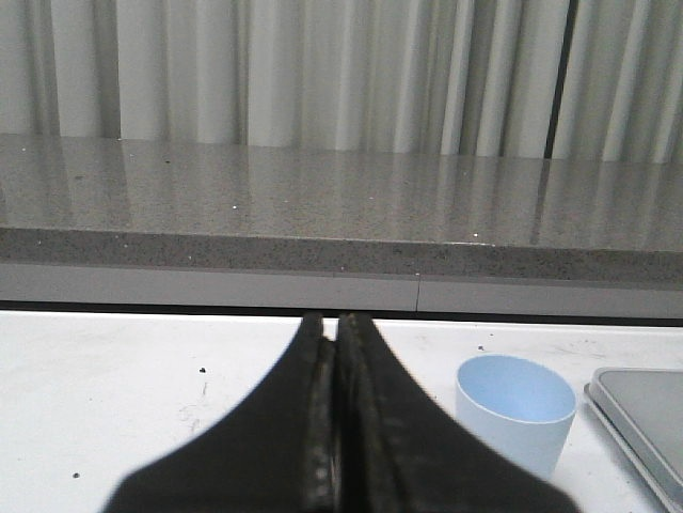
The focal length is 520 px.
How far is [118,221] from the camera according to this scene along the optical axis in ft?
1.94

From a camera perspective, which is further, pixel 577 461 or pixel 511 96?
pixel 511 96

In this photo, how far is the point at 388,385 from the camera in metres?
0.09

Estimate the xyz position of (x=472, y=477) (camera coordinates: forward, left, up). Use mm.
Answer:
(62, -15, -29)

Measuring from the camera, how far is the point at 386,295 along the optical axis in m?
0.60

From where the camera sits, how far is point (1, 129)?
3.663 ft

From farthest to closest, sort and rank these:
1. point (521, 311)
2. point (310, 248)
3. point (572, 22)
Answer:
point (572, 22)
point (521, 311)
point (310, 248)

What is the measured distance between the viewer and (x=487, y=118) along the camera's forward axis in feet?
3.84

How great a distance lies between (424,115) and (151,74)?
591 millimetres

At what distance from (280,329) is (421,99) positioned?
745mm

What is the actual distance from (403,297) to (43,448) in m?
0.37

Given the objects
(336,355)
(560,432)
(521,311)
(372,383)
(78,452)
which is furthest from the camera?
(521,311)

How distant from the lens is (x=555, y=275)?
58.8cm

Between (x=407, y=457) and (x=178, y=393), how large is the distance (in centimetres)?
42.7

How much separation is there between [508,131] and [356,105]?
0.36 m

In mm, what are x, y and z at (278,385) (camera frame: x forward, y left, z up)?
(88, 11, -26)

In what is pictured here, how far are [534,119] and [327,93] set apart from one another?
18.19 inches

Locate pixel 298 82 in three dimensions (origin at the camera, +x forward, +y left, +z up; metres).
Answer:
(1.141, 0.096, 0.325)

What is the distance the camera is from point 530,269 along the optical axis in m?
0.59

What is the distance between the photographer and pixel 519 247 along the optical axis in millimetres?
575

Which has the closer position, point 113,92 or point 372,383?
point 372,383

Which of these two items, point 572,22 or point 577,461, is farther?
point 572,22

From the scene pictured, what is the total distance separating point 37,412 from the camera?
0.42 meters
